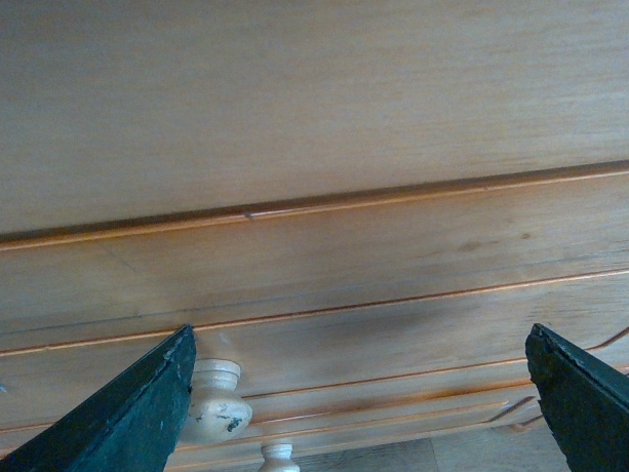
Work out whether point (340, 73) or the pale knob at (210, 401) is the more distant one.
The pale knob at (210, 401).
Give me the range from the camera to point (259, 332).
106 mm.
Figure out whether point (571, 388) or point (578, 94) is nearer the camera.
Point (578, 94).
